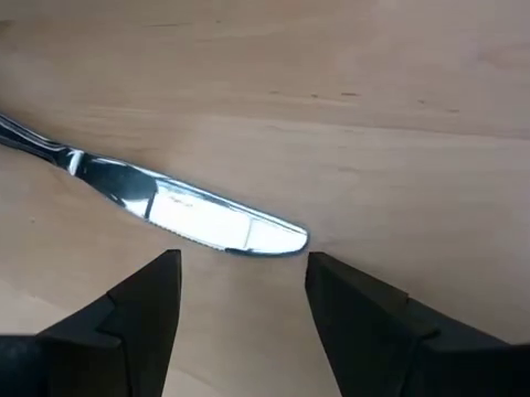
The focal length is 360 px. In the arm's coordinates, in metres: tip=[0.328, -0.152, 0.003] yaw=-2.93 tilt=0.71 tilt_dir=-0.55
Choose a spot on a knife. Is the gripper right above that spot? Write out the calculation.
Knife: pixel (193, 213)
Spot straight below the gripper: (263, 258)
Error right in the picture ≈ -0.027 m
Error up in the picture ≈ 0.016 m
Picture right, in the arm's axes = (cos(yaw), sin(yaw)) = (cos(-2.93), sin(-2.93)) = (-0.978, -0.210)
Picture up, in the arm's axes = (-sin(yaw), cos(yaw)) = (0.210, -0.978)
Move = error right × picture right + error up × picture up = -0.027 × (-0.978, -0.210) + 0.016 × (0.210, -0.978) = (0.030, -0.010) m
New position = tip + move = (0.328, -0.152) + (0.030, -0.010) = (0.358, -0.162) m
Length of the move = √(0.030² + (-0.010)²) = 0.032 m
Lined up (within 0.02 m)? 0.032 ≥ 0.02, so no
